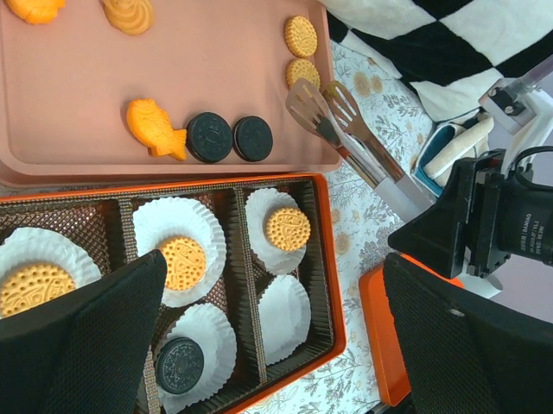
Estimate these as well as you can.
**Question:** In a mirror-image copy of this picture, where would the black cookie @ (x=209, y=128) be relative to the white pleated paper liner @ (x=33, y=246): right or left?
**Answer:** Left.

**Question:** Trimming the image from the top edge downward, which of the yellow cookie @ (x=38, y=282) or the black cookie @ (x=209, y=128) stays visible longer?
**Answer:** The yellow cookie.

**Question:** Which side of the gripper, right or left, faces away from the black cookie @ (x=209, y=128) in the camera image?
**Answer:** Right.

**Question:** If y grows downward from the top of the photo, does the black cookie @ (x=209, y=128) have a bigger y than the white pleated paper liner?
**Answer:** No.

**Question:** From the wrist camera's view, which side of the white pleated paper liner faces toward the gripper: left or right?
**Answer:** Right.

**Question:** If the gripper shifted slightly left, as seen from its camera, would its distance to the yellow cookie @ (x=38, y=282) become smaller or larger?
**Answer:** Smaller.

